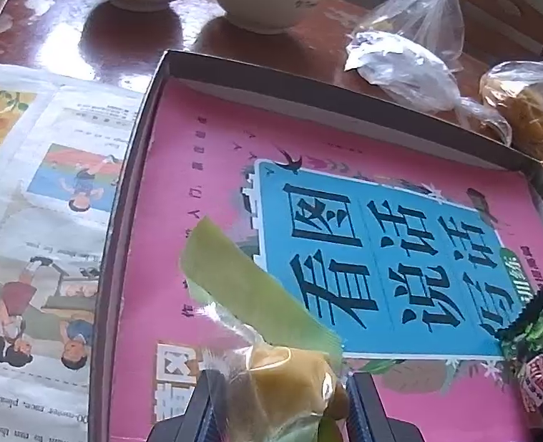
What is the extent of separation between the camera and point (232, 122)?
254mm

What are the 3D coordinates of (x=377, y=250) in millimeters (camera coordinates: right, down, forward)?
(54, 14, 220)

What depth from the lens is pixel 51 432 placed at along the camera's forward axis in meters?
0.123

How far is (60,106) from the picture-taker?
239 millimetres

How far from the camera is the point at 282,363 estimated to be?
4.14 inches

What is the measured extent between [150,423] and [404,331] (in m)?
0.118

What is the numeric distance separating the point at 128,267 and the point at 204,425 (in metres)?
0.089

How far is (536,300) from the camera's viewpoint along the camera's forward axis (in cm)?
17.7

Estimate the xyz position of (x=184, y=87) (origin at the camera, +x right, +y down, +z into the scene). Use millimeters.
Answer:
(-52, -80, 252)

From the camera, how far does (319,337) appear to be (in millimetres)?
125

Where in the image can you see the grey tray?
[135,181]

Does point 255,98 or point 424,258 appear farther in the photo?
point 255,98

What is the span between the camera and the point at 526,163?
0.317 m

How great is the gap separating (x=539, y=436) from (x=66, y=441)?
200 millimetres

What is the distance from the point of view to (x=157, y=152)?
21.2 cm

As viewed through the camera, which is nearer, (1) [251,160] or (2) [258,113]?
(1) [251,160]

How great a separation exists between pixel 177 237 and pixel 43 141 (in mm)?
102

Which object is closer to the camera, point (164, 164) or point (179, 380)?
point (179, 380)
